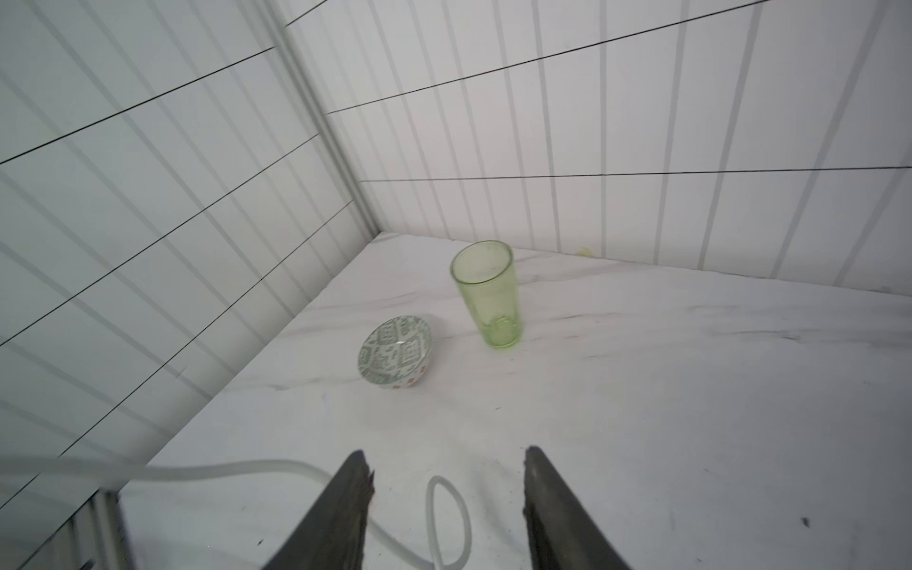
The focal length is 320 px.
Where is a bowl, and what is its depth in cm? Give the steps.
Pixel: (394, 355)
Opposite edges: (361, 346), (428, 356)
Apparent size = √((428 - 361)² + (356 - 346)²) = 68 px
Real size ≈ 10.8 cm
Distance = focal length × real size / apparent size = 320 × 10.8 / 68 = 50.8 cm
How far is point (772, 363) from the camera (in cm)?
35.8
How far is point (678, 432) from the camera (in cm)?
33.9
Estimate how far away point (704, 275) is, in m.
0.468
